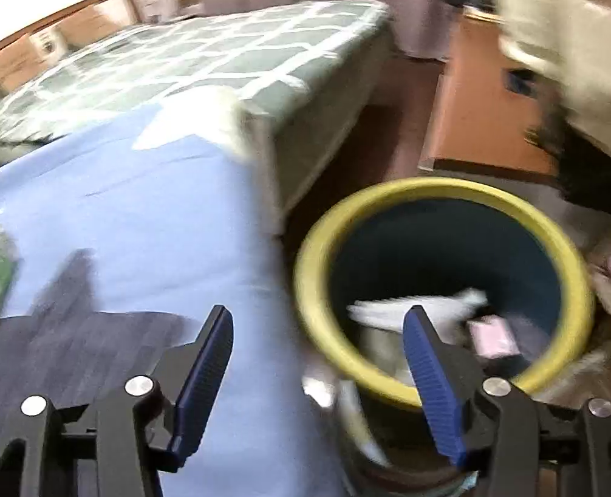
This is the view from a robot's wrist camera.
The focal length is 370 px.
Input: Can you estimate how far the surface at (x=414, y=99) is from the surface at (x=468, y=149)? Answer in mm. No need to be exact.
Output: 1783mm.
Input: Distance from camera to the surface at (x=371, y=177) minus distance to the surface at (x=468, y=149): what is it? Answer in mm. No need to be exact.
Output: 1057mm.
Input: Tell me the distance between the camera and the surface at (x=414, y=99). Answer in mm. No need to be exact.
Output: 2170mm.
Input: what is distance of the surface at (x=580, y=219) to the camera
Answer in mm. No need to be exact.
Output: 525mm.
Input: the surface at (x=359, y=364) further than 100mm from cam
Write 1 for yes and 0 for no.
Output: 1
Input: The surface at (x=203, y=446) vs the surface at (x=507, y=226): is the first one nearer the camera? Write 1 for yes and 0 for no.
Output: 1
